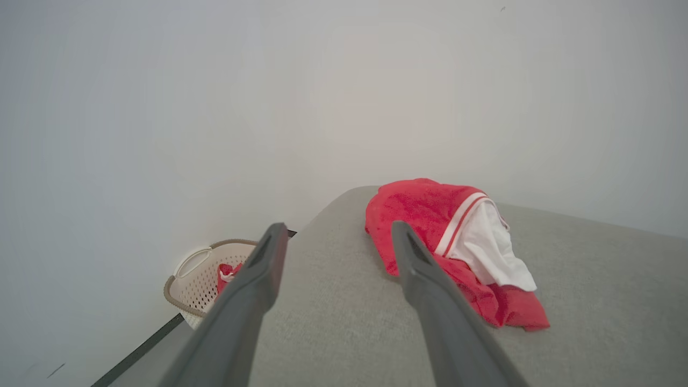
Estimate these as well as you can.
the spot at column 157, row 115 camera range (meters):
0.564
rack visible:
0.
